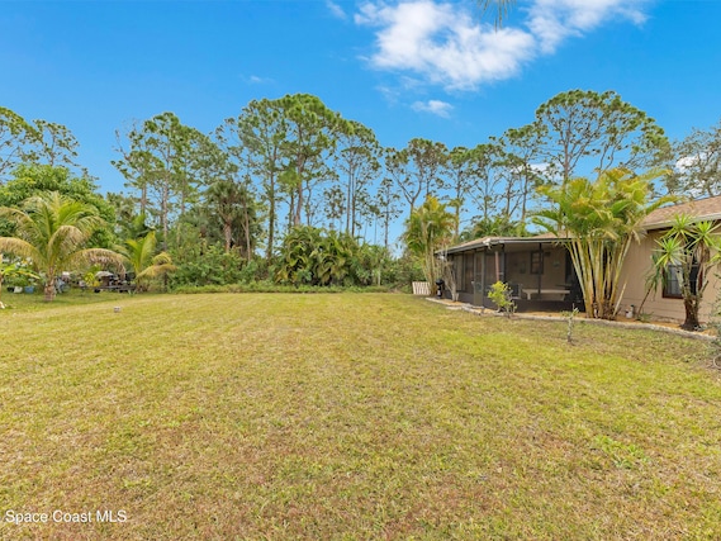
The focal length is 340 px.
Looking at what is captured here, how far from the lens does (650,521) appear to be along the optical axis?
1.76 meters

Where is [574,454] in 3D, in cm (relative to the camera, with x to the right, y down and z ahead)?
(149, 128, 235)

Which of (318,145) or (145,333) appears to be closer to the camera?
(145,333)

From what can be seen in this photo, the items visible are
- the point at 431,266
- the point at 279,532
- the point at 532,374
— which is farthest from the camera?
the point at 431,266

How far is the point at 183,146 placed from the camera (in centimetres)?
1962

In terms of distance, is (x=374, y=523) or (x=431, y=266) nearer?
(x=374, y=523)

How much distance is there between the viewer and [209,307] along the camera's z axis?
9.69 m

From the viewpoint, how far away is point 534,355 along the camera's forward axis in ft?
15.8

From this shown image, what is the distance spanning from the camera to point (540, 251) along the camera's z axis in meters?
10.7

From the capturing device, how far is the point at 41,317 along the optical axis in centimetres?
731

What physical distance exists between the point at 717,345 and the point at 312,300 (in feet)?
33.2

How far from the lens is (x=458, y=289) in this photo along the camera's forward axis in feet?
44.0

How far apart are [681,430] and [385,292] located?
1492 centimetres

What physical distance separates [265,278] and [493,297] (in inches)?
529

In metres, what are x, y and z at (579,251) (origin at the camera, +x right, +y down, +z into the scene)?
(5.22, -0.45, 8.07)

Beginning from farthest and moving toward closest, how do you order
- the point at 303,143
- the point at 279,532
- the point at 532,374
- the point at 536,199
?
the point at 303,143 > the point at 536,199 > the point at 532,374 > the point at 279,532

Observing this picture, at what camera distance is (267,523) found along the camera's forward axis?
1.72m

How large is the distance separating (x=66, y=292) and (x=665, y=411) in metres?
18.6

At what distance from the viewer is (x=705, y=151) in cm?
1727

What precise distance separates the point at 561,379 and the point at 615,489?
1972 millimetres

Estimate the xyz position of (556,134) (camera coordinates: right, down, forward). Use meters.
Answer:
(11.77, -8.13, 20.31)

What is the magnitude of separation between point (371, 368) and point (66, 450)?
2.87 m

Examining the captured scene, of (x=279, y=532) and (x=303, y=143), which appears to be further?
(x=303, y=143)
